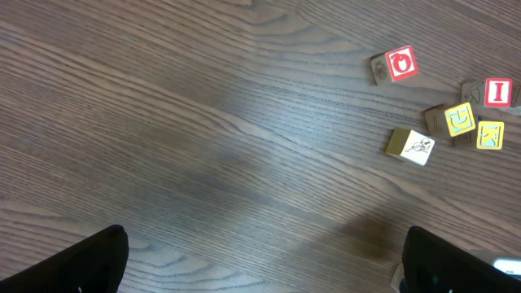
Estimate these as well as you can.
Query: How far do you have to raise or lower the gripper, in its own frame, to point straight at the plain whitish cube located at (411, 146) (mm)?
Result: down 47
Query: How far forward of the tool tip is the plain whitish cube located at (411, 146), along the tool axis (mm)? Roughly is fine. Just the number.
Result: 174
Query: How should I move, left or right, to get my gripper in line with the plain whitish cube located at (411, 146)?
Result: right
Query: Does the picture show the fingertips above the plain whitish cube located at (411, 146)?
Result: no
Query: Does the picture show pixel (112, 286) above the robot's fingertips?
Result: no
